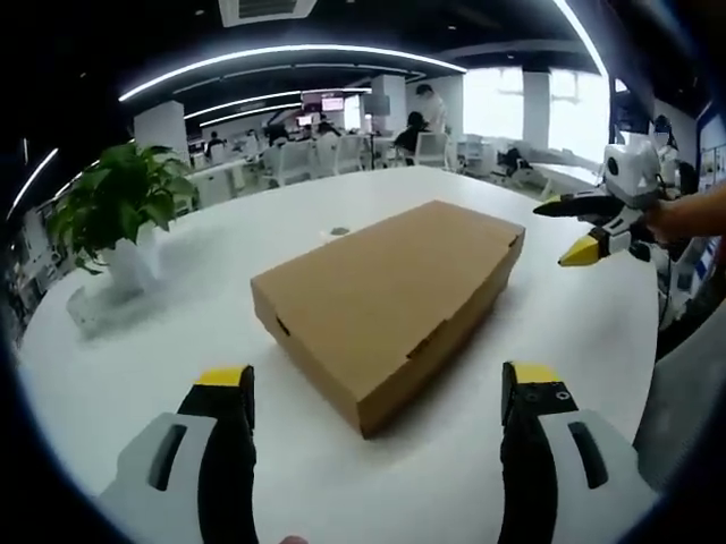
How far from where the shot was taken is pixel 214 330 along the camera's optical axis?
263 mm

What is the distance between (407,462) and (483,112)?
601.9cm

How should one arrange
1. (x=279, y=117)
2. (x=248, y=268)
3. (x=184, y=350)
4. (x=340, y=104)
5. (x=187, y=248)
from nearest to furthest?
(x=184, y=350) → (x=248, y=268) → (x=187, y=248) → (x=340, y=104) → (x=279, y=117)

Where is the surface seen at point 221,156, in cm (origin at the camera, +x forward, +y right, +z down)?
(397.9, -318.0, -224.8)

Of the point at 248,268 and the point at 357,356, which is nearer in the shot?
the point at 357,356

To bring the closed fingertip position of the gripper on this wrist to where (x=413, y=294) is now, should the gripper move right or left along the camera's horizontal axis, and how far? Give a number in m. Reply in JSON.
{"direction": "right", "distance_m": 0.033}

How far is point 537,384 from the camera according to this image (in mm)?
71

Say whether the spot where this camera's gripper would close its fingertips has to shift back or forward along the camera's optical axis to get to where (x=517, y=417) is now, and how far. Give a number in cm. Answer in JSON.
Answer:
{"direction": "back", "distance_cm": 6.3}

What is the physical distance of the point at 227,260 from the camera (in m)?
0.420

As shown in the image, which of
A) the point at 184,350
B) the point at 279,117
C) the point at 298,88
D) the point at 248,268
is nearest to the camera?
the point at 184,350

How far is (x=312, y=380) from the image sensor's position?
18.1cm

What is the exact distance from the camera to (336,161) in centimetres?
249.7

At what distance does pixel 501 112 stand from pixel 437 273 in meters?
5.713

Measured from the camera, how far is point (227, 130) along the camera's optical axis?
4925 millimetres

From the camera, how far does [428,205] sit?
1.115 ft

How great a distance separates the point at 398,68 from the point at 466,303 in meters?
6.861

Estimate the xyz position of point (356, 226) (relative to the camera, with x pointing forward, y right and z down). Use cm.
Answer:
(51.1, -3.4, -8.0)

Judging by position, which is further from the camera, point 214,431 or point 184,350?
point 184,350

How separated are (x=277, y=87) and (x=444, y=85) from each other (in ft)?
14.314

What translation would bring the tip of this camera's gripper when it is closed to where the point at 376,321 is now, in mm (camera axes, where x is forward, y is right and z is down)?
(32, 5, -12)

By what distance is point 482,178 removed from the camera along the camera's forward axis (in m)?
4.011

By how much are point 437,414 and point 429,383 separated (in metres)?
0.033

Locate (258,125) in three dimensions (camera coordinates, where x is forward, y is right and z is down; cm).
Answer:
(532.1, -317.9, -383.8)

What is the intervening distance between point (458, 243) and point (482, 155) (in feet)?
15.850

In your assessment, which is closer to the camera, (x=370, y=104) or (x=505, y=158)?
(x=370, y=104)

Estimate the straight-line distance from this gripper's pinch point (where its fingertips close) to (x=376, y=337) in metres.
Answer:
0.022

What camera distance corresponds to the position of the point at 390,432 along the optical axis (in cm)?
16.4
